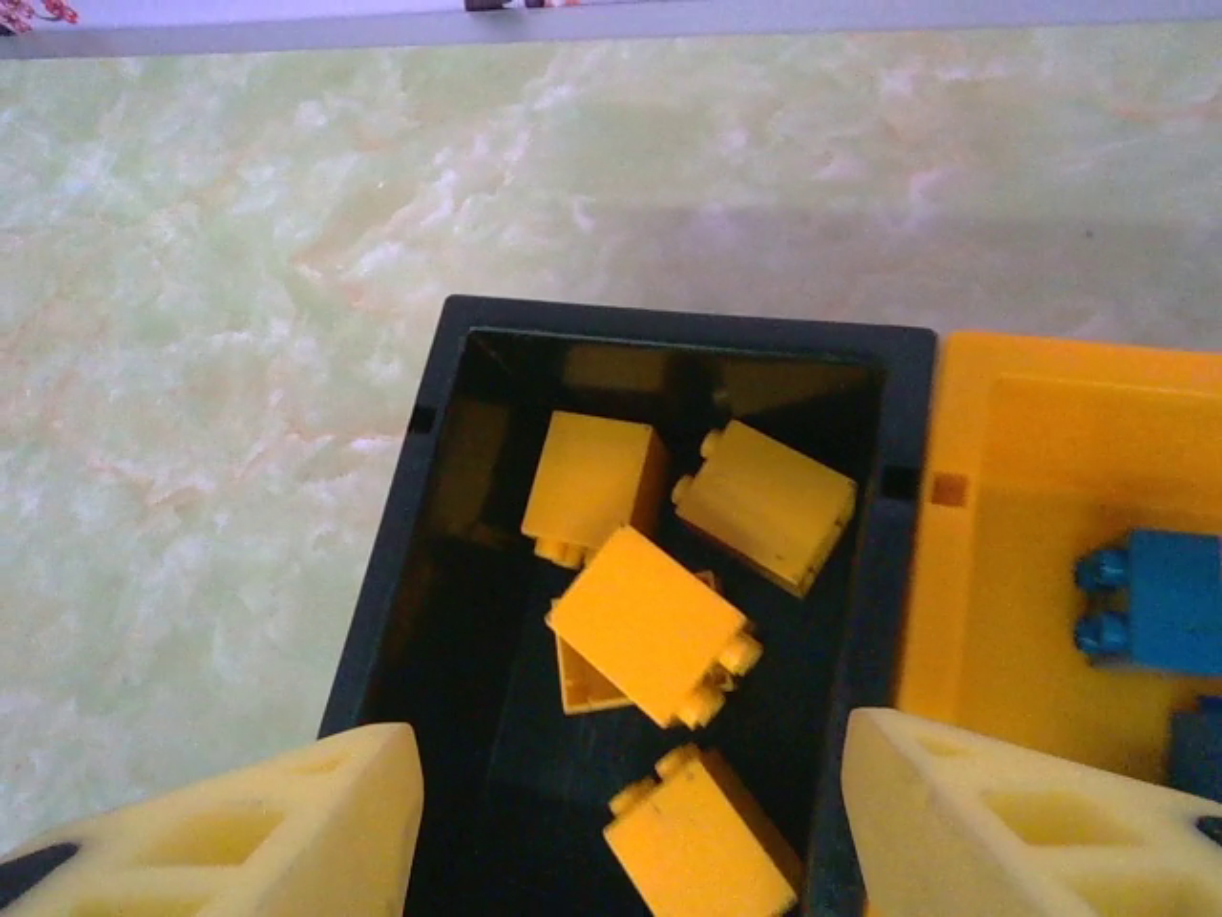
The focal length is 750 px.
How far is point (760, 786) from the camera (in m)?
0.210
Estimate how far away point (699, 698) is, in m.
0.175
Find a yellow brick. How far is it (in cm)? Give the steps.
Pixel: (778, 507)
Edge pixels: (735, 550), (793, 451)
Span in the image = sqrt((793 - 735)**2 + (550 - 451)**2) = 115 px
Real span ~ 3.1 cm
Distance = focal length * real span / span in the image = 750 * 3.1 / 115 = 20.2 cm
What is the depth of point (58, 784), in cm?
27.8
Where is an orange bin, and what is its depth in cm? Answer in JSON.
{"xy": [1066, 444], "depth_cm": 17.0}
